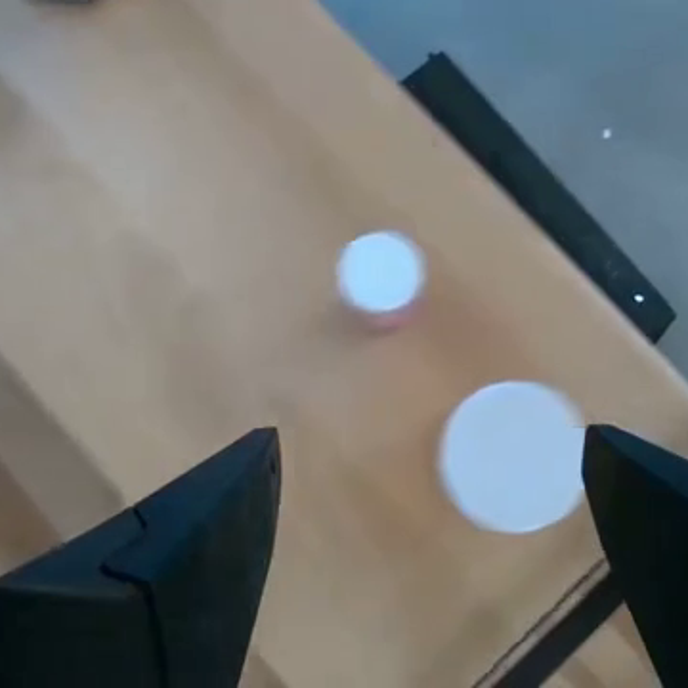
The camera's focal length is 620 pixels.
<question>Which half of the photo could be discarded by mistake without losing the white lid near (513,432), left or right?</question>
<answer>left</answer>
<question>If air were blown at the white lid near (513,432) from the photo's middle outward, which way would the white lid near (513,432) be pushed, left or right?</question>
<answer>right</answer>
